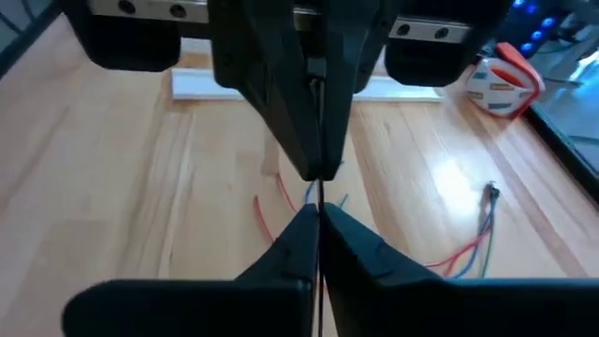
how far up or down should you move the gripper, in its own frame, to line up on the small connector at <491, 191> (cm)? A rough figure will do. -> Down 10 cm.
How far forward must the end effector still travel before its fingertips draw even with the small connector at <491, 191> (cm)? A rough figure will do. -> Roughly 23 cm.
